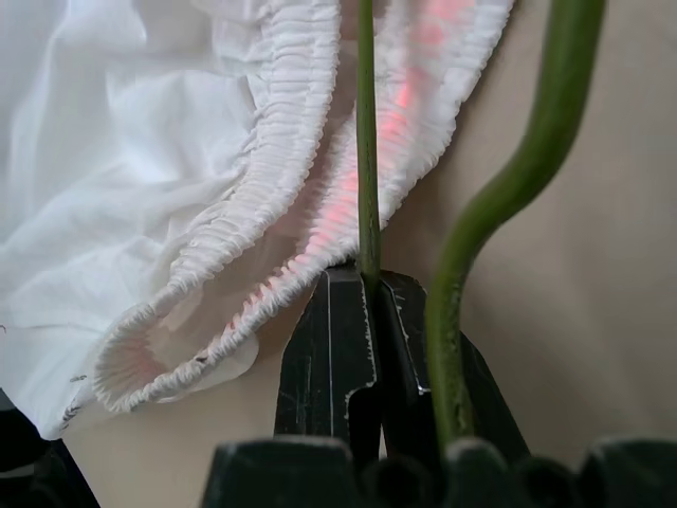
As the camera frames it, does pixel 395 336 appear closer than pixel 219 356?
Yes

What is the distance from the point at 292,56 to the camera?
0.106 m

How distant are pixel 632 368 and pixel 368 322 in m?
0.062

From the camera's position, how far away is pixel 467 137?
0.306ft

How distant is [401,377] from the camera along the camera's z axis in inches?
2.44

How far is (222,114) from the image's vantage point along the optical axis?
0.433 feet

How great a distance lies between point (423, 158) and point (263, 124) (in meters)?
0.047

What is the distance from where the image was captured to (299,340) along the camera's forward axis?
0.066 m

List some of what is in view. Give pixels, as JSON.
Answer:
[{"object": "wire hanger", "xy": [367, 138]}]

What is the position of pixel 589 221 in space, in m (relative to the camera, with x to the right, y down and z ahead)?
(0.054, -0.007, 0.088)

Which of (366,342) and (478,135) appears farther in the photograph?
(478,135)

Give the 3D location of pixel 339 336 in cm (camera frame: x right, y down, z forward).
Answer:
(0.1, 1.3, 6.4)

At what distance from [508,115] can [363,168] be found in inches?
1.39

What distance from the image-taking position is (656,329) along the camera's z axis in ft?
0.277

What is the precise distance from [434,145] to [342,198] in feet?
0.078

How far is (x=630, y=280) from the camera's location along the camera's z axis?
0.086 meters

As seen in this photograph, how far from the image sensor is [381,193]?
0.093 meters
